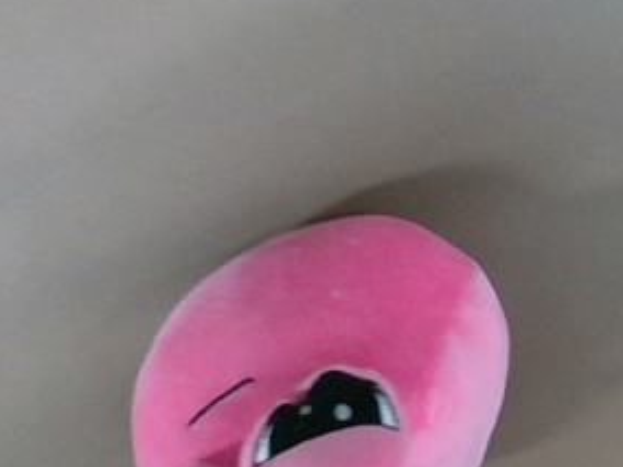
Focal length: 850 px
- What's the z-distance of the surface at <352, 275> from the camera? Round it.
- Roughly 35 centimeters.
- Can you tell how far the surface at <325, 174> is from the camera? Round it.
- I'd say 42 centimeters.
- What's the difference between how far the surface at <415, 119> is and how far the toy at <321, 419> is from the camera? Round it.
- 12 centimeters more distance.
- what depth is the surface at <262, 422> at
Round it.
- Looks like 30 centimeters.
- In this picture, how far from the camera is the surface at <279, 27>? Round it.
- Roughly 40 centimeters from the viewpoint.
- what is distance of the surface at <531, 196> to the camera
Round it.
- Roughly 41 centimeters from the viewpoint.
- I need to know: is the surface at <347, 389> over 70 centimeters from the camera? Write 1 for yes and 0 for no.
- 0
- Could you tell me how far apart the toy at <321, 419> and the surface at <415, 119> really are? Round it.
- My estimate is 17 centimeters.
